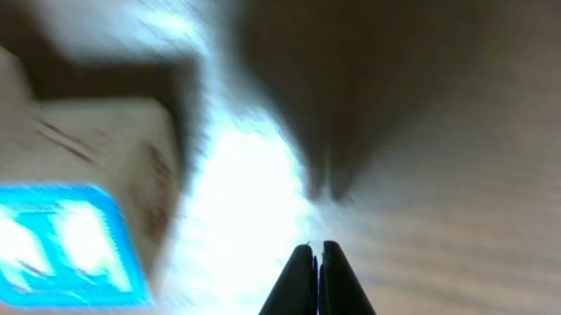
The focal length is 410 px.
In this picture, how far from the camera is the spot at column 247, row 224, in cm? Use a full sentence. Relative to the camera, the spot at column 247, row 224 sits at a depth of 11.3 cm.
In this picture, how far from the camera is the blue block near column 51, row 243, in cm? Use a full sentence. Relative to the camera, the blue block near column 51, row 243 sits at a depth of 7.6 cm.
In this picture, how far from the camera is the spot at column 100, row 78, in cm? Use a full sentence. Relative to the camera, the spot at column 100, row 78 sits at a depth of 9.0 cm.
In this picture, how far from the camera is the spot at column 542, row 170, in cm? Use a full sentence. Relative to the camera, the spot at column 542, row 170 sits at a depth of 9.8 cm.
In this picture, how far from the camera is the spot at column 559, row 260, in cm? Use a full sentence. Relative to the camera, the spot at column 559, row 260 sits at a depth of 11.6 cm.
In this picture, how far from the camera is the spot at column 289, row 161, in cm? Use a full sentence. Relative to the camera, the spot at column 289, row 161 sits at a depth of 10.0 cm.
